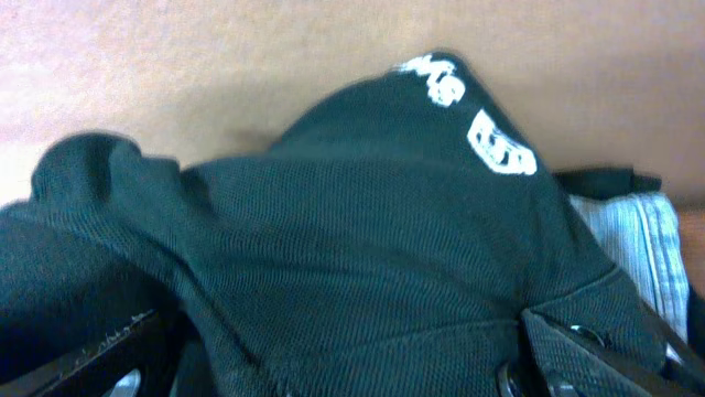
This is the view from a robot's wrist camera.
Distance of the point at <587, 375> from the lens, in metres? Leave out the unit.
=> 0.070
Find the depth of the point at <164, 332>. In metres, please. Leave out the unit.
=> 0.094
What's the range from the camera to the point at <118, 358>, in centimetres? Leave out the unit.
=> 7.4
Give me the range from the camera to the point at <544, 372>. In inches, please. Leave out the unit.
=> 3.3
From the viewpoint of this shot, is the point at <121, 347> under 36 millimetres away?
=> no
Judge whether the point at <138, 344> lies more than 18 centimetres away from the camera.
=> no
